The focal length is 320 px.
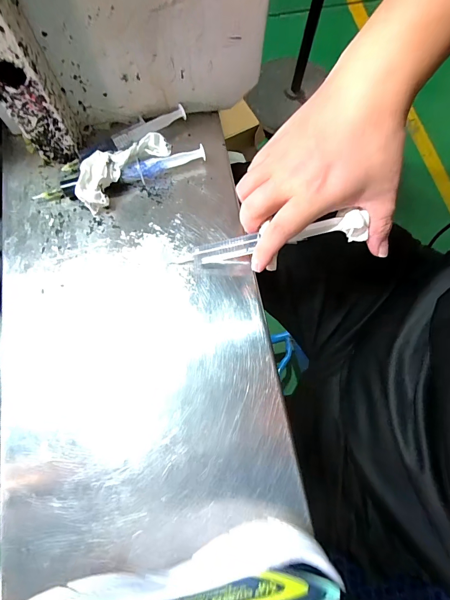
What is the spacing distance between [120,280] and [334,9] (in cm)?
215.5

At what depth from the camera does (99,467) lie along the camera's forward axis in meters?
0.256

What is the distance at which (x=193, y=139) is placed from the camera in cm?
35.2

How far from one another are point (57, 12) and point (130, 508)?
391 millimetres

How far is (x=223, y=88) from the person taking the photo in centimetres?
33.7

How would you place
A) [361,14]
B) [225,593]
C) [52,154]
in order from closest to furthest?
1. [225,593]
2. [52,154]
3. [361,14]

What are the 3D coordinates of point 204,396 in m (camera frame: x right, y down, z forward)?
(-0.018, 0.085, 0.277)

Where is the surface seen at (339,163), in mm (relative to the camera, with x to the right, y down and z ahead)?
(80, -95, 220)

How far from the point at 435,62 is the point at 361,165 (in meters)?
0.074

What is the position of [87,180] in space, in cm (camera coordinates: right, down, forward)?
(-13.1, -11.3, 30.2)

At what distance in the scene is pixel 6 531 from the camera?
0.791ft

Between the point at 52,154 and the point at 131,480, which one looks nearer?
the point at 131,480

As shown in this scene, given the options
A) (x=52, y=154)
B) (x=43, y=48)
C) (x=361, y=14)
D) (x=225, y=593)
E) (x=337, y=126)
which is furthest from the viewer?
(x=361, y=14)

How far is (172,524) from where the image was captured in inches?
9.62

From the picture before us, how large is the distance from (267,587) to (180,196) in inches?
12.44

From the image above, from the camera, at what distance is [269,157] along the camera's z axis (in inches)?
9.84

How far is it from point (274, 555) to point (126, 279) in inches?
9.76

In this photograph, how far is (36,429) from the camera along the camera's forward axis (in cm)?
26.2

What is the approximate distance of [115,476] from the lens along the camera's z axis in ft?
0.834

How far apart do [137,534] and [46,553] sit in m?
0.068

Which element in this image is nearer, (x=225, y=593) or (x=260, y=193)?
(x=225, y=593)

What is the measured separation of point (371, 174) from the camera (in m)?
0.223
